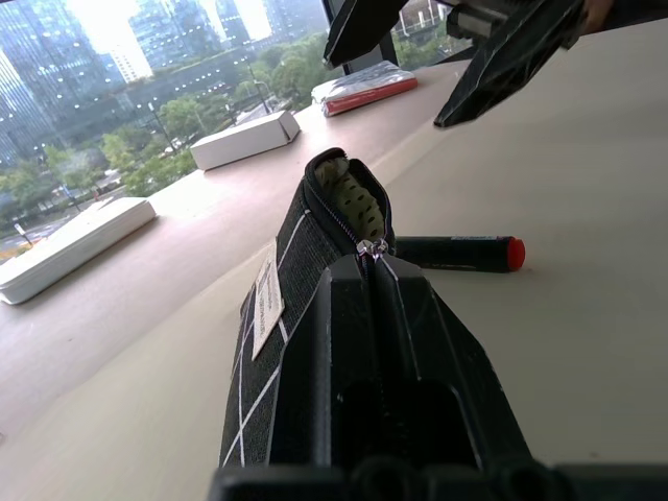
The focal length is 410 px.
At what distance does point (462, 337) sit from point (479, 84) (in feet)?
0.357

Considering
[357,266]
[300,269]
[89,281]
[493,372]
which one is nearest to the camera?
[493,372]

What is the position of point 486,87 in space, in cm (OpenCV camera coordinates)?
(5.4, -5.9, 14.4)

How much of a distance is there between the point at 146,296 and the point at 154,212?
23.7 cm

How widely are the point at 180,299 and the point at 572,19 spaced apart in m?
0.302

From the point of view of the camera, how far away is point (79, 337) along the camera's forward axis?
337mm

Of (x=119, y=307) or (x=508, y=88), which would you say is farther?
(x=119, y=307)

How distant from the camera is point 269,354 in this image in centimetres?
14.2

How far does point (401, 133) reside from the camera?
1.503 feet

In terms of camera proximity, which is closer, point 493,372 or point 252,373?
point 493,372

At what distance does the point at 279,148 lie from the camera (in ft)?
2.014

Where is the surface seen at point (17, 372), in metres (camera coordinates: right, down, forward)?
(-0.247, 0.092, 0.324)

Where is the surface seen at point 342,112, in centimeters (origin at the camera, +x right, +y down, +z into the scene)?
(1.6, -22.8, 66.4)

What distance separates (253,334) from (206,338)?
0.114 metres

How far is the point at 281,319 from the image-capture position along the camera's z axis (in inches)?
5.60

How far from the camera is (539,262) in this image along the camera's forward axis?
0.672 ft

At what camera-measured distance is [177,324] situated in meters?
0.296

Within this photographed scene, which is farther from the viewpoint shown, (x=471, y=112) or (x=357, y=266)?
(x=471, y=112)

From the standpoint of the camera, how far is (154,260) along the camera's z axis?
1.390ft

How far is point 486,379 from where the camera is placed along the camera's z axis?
0.063m

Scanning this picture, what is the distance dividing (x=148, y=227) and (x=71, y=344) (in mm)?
232

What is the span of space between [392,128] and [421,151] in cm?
11.7

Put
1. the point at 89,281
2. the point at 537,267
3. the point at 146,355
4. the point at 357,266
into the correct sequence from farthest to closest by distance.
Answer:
the point at 89,281, the point at 146,355, the point at 537,267, the point at 357,266
